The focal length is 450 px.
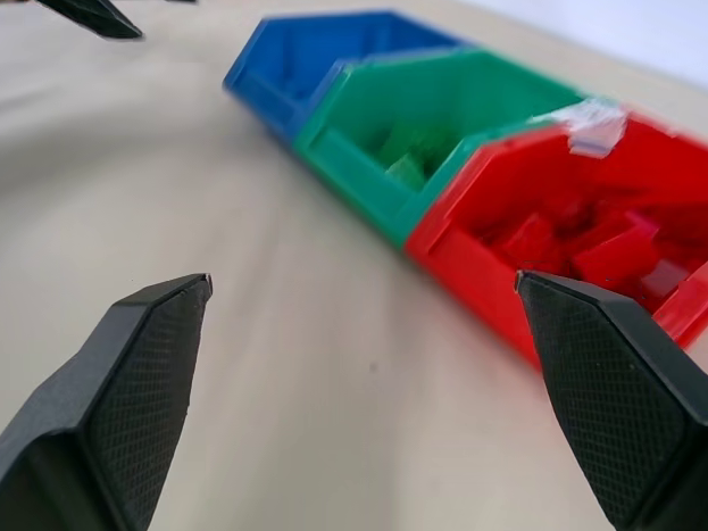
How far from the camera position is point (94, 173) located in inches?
11.82

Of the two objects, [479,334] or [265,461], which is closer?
[265,461]

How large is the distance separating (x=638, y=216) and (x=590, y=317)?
0.20 m

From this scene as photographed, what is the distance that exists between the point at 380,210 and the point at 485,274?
70 millimetres

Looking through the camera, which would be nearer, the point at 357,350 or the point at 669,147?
the point at 357,350

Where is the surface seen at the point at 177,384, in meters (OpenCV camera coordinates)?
(-0.032, 0.021, 0.080)

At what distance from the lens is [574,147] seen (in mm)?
262

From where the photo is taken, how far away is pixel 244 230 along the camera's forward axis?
27.3 centimetres

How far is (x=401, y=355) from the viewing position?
21.5 centimetres

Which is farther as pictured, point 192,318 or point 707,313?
point 707,313

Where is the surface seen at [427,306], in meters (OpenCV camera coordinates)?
(0.039, 0.021, 0.239)

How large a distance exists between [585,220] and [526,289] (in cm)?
19.2

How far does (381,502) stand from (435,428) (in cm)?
3.9

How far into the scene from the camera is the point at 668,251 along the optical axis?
0.770 feet

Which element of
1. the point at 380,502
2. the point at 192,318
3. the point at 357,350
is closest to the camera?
the point at 192,318

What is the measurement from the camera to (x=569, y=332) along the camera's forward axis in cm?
8.2

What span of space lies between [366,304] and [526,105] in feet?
0.65

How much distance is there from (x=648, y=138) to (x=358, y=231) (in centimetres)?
18.3

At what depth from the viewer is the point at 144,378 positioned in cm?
6.7

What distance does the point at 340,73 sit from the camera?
28.7 centimetres

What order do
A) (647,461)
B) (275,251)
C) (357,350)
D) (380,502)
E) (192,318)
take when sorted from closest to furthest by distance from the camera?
(647,461), (192,318), (380,502), (357,350), (275,251)

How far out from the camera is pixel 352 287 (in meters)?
0.25

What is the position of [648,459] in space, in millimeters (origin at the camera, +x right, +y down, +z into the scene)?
(41, 27, 63)
